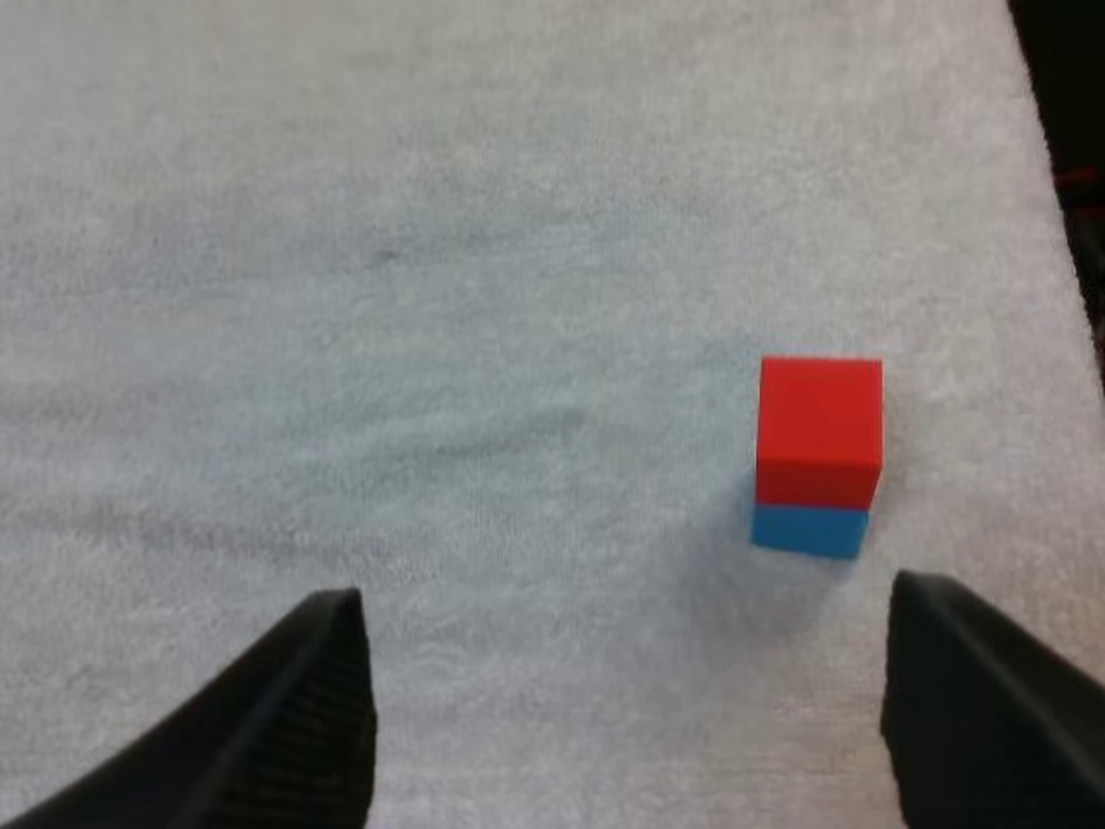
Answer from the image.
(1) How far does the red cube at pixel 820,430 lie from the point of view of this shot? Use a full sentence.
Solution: The distance from the camera to the red cube at pixel 820,430 is 0.339 m.
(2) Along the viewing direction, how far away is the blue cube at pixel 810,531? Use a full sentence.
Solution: The distance between the lens and the blue cube at pixel 810,531 is 0.382 m.
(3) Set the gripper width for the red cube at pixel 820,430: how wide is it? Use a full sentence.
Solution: The estimated width of the red cube at pixel 820,430 is 0.038 m.
